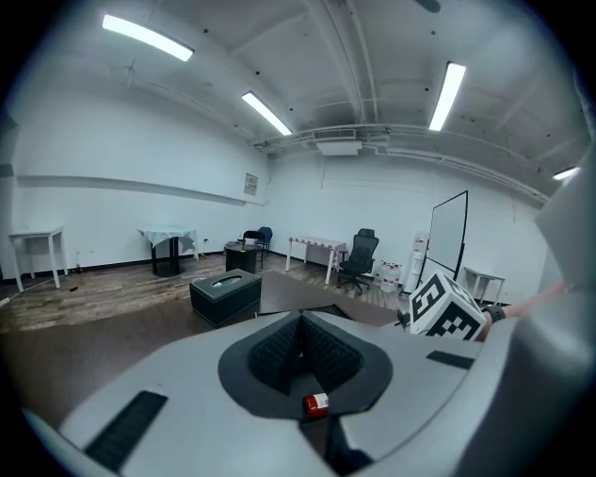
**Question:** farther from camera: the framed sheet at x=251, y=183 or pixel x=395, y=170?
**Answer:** The framed sheet at x=251, y=183, by depth.

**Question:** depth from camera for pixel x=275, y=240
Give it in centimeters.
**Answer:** Maybe 457.1 centimeters.

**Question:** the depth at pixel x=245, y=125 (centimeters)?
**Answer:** It's about 293.6 centimeters away.

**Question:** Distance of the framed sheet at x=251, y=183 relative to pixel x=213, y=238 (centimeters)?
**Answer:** Straight line: 197.4 centimeters.

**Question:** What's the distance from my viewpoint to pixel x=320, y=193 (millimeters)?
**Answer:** Depth: 3858 millimeters.

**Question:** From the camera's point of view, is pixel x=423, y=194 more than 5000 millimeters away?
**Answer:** No.

